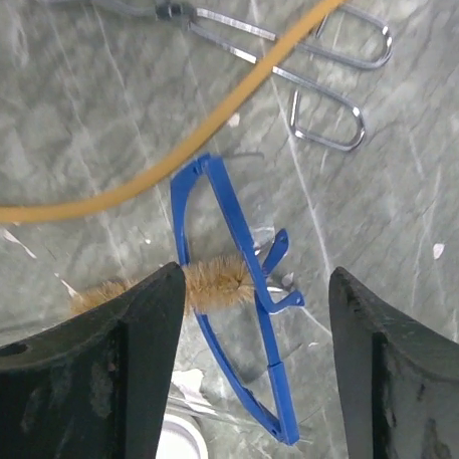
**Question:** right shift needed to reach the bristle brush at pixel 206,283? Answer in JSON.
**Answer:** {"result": false}

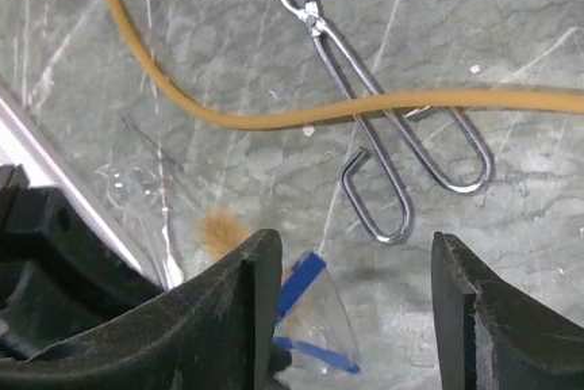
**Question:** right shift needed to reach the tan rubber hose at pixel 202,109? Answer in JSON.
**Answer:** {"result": false}

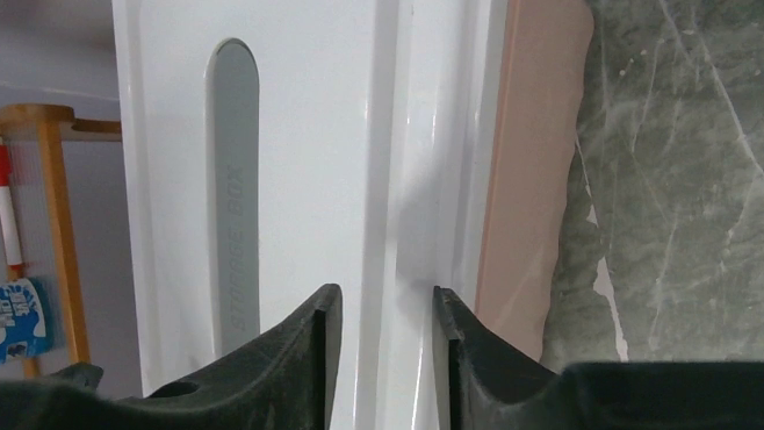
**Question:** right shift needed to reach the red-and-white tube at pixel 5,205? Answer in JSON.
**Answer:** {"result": false}

